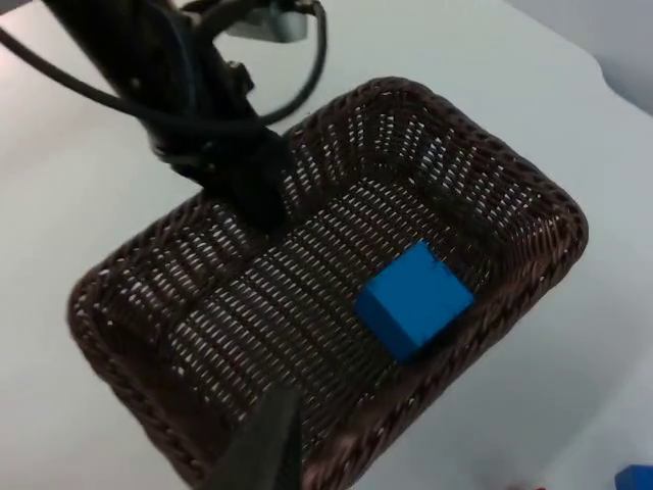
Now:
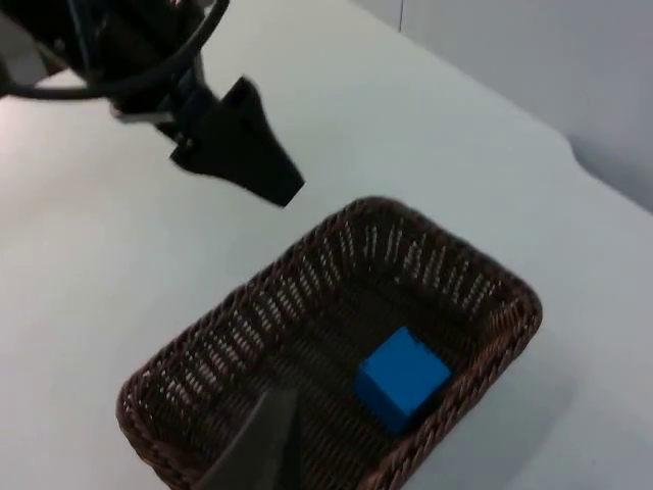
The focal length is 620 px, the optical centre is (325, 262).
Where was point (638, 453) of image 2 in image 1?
out of view
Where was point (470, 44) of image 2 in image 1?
out of view
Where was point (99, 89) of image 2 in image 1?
moved
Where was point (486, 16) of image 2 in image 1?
out of view
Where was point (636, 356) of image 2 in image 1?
out of view
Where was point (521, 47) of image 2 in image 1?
out of view
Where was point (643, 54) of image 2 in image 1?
out of view
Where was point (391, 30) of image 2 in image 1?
out of view
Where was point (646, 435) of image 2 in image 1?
out of view
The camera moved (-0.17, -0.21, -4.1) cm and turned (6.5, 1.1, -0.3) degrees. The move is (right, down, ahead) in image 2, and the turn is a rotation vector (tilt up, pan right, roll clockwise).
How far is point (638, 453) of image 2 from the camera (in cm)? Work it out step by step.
Match in image 1: out of view, so can't triangulate
Depth ≈ 48.4 cm
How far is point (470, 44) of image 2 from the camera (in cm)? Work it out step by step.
Match in image 1: out of view, so can't triangulate
Depth ≈ 74.6 cm
